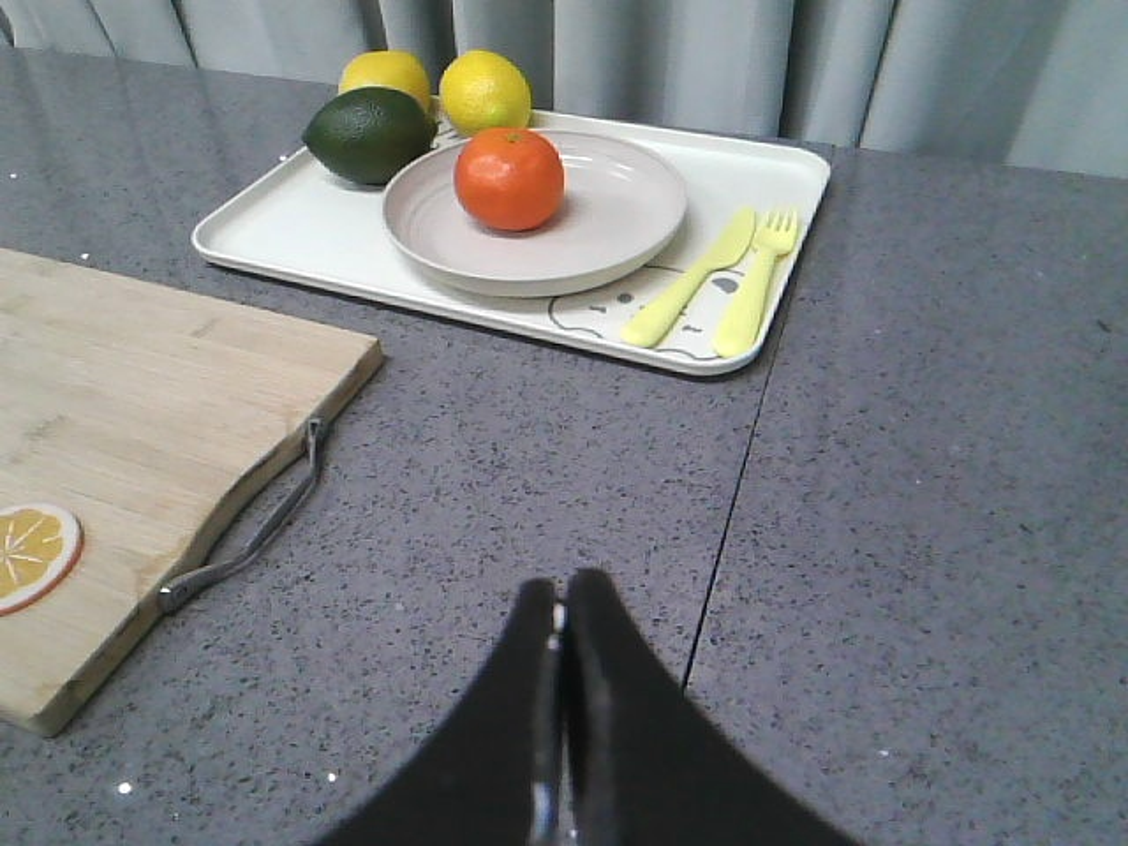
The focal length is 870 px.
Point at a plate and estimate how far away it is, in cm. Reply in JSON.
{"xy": [621, 212], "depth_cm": 58.5}
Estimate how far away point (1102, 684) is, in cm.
32.6
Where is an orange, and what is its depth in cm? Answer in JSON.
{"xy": [506, 168], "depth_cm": 53.9}
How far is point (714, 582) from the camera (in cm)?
36.7
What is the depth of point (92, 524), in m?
0.38
